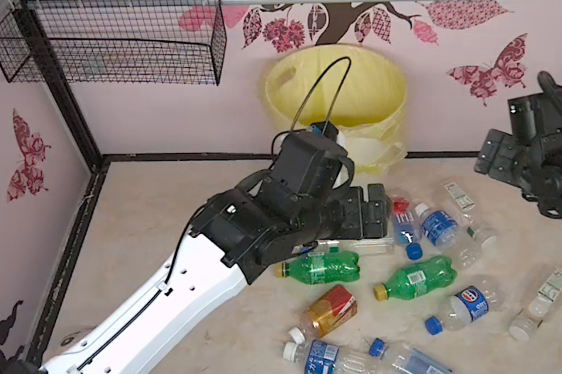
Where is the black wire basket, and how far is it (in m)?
(160, 17), 0.943 m
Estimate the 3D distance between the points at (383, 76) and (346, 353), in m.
0.536
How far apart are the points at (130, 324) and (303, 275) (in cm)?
55.8
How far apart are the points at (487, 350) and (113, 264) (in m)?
0.746
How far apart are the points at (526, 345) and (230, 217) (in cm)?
68.6
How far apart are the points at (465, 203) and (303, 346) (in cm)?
45.5
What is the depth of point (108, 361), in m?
0.422
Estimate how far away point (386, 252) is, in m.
1.045
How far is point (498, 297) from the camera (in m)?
0.960
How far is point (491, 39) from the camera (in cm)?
106.8
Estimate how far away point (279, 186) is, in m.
0.522
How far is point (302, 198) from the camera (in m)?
0.529
